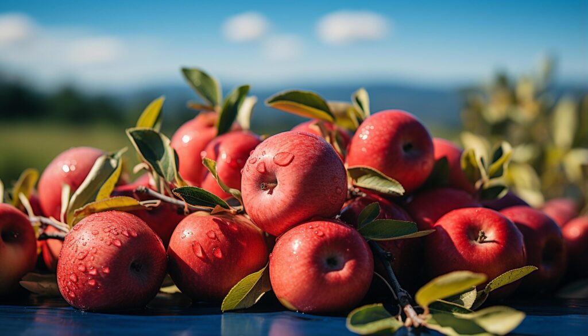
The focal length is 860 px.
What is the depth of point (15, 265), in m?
0.64
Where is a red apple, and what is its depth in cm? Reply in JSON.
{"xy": [111, 263], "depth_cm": 56.7}
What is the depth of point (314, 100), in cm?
69.2
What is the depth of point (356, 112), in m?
0.71
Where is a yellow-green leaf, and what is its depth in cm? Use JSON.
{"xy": [447, 286], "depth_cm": 48.6}
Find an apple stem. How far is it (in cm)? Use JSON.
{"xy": [397, 287], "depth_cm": 56.3}
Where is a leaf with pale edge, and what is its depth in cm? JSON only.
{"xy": [113, 205], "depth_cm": 62.6}
